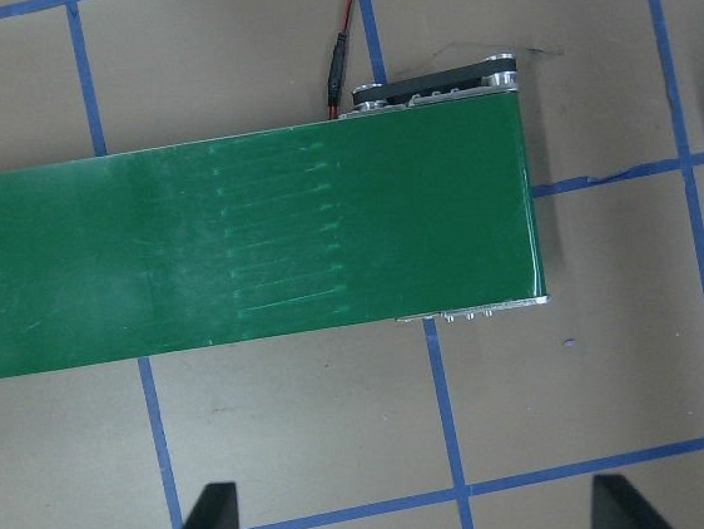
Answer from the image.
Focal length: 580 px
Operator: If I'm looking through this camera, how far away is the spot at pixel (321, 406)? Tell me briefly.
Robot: About 49.2 centimeters.
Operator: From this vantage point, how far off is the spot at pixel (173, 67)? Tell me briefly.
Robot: About 49.0 centimeters.
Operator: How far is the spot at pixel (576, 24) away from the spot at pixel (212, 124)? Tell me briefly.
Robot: Around 31.5 centimeters, point to point.
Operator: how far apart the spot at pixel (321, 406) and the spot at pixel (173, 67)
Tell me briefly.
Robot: Close to 31.1 centimeters.
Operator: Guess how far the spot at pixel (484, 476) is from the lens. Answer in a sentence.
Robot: I'd estimate 48.8 centimeters.
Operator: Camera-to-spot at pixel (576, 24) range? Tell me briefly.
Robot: Approximately 47.6 centimeters.
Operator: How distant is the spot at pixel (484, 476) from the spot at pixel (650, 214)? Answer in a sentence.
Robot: It comes to 26.2 centimeters.
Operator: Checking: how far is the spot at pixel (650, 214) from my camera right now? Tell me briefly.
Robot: Somewhere near 47.7 centimeters.
